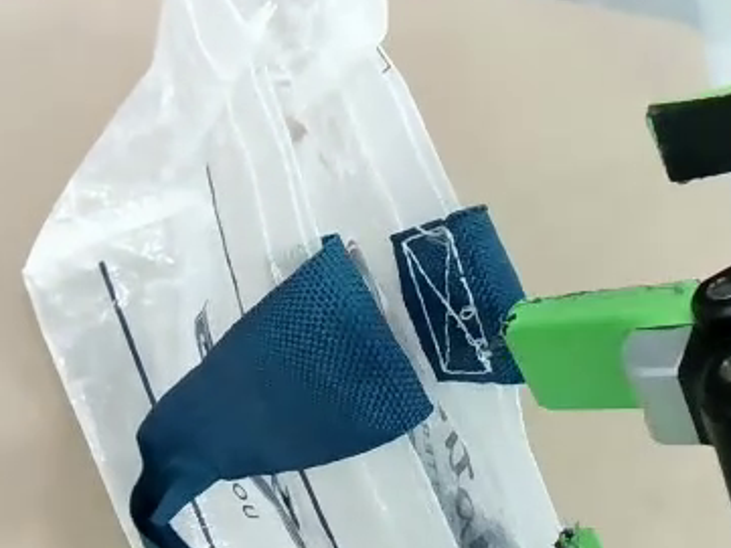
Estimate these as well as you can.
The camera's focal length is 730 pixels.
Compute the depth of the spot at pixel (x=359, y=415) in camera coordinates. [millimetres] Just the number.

142

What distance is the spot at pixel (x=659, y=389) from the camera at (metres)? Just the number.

0.109

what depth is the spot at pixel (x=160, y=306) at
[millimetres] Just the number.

375

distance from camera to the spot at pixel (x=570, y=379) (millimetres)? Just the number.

125

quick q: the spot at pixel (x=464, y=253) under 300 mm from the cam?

yes

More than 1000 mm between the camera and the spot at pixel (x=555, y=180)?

no

